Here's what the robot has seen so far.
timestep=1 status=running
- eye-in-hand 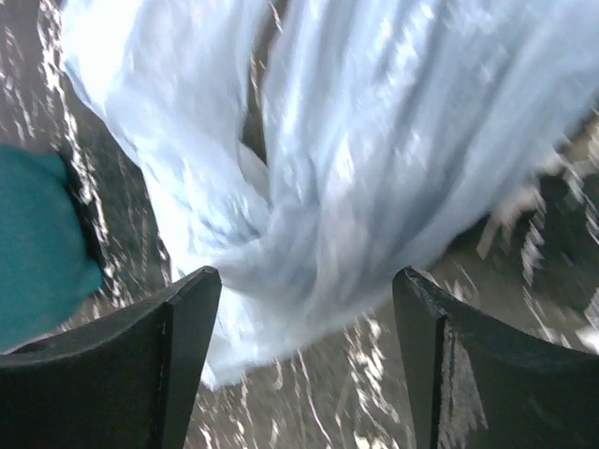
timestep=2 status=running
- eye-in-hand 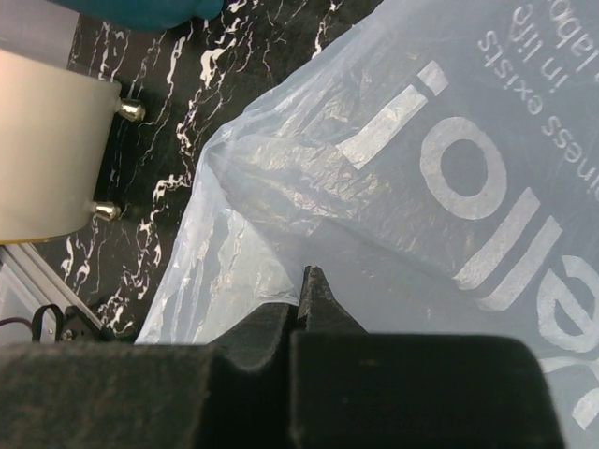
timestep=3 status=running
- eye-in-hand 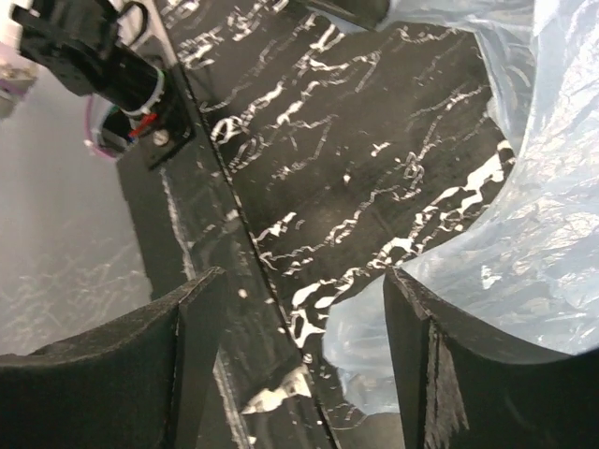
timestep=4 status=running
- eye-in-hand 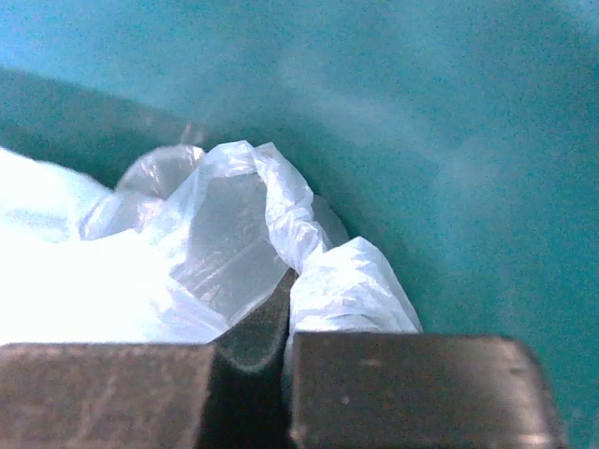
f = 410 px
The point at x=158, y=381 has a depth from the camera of 32 millimeters.
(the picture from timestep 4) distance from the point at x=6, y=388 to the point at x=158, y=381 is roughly 12 millimeters
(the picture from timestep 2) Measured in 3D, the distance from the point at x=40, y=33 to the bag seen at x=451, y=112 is 566 millimeters.
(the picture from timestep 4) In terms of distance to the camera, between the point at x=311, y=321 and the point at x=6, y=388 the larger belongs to the point at x=311, y=321.
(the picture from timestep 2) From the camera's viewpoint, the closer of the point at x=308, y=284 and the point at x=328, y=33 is the point at x=308, y=284.
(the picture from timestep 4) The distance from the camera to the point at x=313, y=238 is 130 millimeters.
